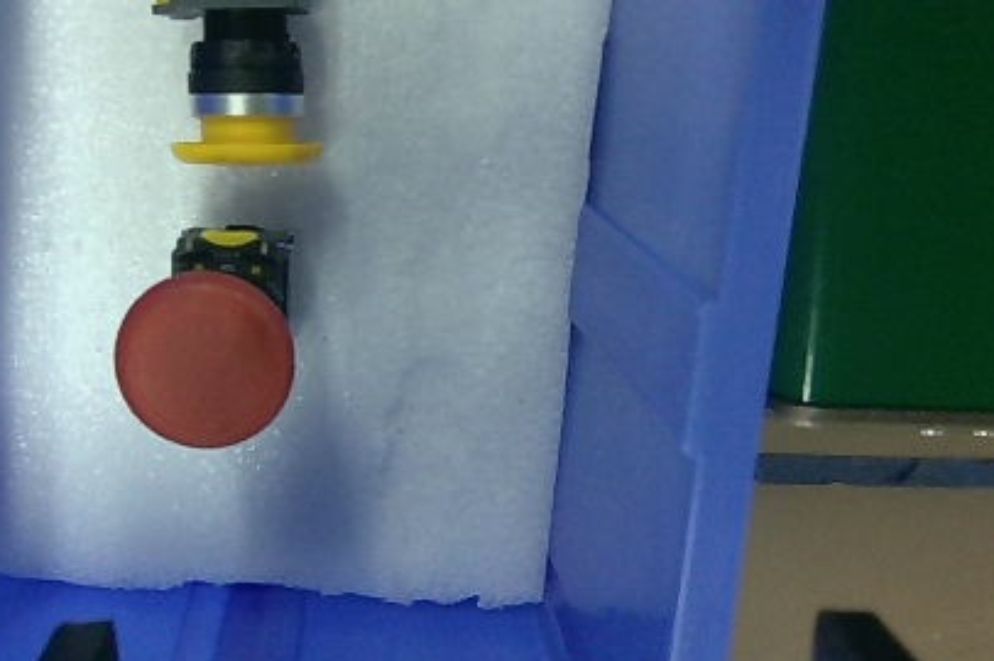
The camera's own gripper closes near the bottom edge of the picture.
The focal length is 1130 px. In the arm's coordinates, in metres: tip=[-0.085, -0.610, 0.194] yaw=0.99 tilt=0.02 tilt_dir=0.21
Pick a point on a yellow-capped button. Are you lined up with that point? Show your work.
Yellow-capped button: at (248, 143)
Where the gripper would land: (408, 371)
Offset right in the image ≈ -0.040 m
Offset up in the image ≈ 0.066 m
Image right, in the arm's axes = (cos(yaw), sin(yaw)) = (cos(0.99), sin(0.99)) = (0.549, 0.836)
Image up, in the arm's axes = (-sin(yaw), cos(yaw)) = (-0.836, 0.549)
Move = offset right · image right + offset up · image up = -0.040 · (0.549, 0.836) + 0.066 · (-0.836, 0.549) = (-0.077, 0.003) m
Target = tip + move = (-0.085, -0.610) + (-0.077, 0.003) = (-0.162, -0.607) m
Length of the move = √((-0.077)² + 0.003²) = 0.077 m
Lined up (within 0.02 m)? 0.077 ≥ 0.02, so no
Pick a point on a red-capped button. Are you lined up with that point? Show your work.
Red-capped button: at (206, 363)
Where the gripper would land: (408, 371)
Offset right in the image ≈ -0.046 m
Offset up in the image ≈ 0.023 m
Image right, in the arm's axes = (cos(yaw), sin(yaw)) = (cos(0.99), sin(0.99)) = (0.549, 0.836)
Image up, in the arm's axes = (-sin(yaw), cos(yaw)) = (-0.836, 0.549)
Move = offset right · image right + offset up · image up = -0.046 · (0.549, 0.836) + 0.023 · (-0.836, 0.549) = (-0.044, -0.026) m
Target = tip + move = (-0.085, -0.610) + (-0.044, -0.026) = (-0.129, -0.636) m
Length of the move = √((-0.044)² + (-0.026)²) = 0.051 m
Lined up (within 0.02 m)? 0.051 ≥ 0.02, so no
